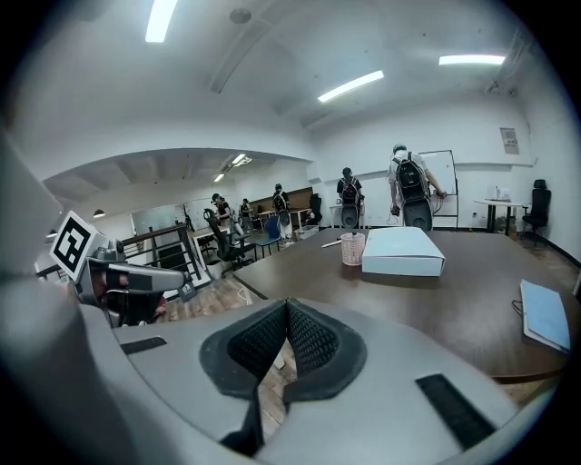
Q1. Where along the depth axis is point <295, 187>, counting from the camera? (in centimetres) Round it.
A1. around 445 centimetres

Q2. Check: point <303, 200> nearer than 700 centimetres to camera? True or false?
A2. true

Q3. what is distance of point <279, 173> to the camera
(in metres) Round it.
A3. around 4.80 metres

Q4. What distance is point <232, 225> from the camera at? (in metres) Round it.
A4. around 3.09 metres

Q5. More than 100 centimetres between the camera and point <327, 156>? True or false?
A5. true

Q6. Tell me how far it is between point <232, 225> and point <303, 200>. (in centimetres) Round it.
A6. around 240 centimetres

